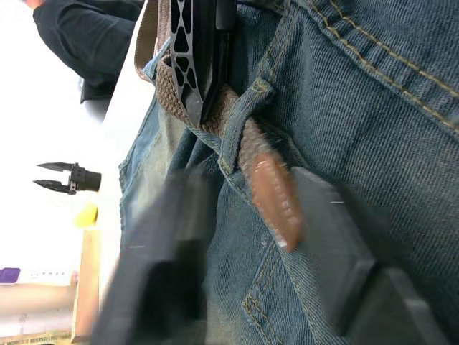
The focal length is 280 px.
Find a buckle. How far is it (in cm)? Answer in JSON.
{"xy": [203, 23], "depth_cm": 14.9}
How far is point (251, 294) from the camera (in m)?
0.165
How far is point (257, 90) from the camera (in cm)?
14.6
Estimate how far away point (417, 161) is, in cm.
9.4
